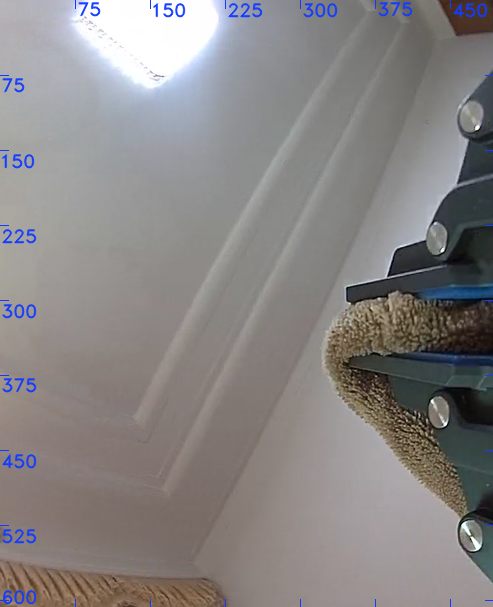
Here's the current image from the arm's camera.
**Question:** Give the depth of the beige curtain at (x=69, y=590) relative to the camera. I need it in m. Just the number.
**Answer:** 1.24

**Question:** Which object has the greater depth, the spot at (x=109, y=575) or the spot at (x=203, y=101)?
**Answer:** spot at (x=203, y=101)

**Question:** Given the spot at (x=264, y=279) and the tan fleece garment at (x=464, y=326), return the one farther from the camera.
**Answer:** spot at (x=264, y=279)

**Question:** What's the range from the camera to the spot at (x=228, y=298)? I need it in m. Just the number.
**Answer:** 2.03

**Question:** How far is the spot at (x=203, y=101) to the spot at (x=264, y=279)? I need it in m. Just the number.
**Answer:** 0.98

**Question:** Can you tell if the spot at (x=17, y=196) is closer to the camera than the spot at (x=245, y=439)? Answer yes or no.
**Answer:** Yes

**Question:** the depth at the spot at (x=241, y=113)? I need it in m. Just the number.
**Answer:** 1.92

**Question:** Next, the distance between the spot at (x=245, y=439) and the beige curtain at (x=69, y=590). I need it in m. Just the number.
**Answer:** 1.27

